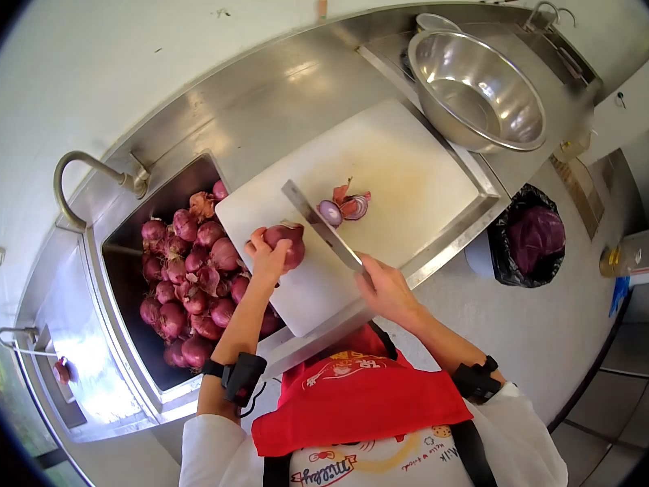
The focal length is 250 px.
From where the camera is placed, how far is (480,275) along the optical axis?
131.9 centimetres

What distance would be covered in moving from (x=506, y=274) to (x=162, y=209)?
1.359 meters

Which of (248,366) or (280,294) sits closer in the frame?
(248,366)

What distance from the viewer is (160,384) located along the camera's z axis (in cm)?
53.5

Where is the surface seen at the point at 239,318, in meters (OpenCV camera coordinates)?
(-0.127, 0.113, 0.345)

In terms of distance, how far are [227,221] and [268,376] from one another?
1.211ft

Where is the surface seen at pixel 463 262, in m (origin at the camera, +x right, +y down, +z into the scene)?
(0.844, 0.124, 1.358)

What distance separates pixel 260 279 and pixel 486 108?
805 millimetres

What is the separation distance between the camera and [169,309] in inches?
23.29

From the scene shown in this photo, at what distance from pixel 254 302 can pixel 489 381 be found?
1.222ft

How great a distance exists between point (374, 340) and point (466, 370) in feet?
1.065

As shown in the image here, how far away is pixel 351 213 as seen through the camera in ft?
1.732

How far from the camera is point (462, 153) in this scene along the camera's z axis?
56.7 cm

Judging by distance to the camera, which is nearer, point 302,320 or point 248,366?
point 248,366

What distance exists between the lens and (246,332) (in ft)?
1.123

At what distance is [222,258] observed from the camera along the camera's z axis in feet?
2.015

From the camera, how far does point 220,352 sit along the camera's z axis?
31.5 cm

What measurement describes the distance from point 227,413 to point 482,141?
2.294ft

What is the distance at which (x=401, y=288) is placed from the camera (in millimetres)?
352

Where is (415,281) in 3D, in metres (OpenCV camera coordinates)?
(0.200, 0.085, 0.521)
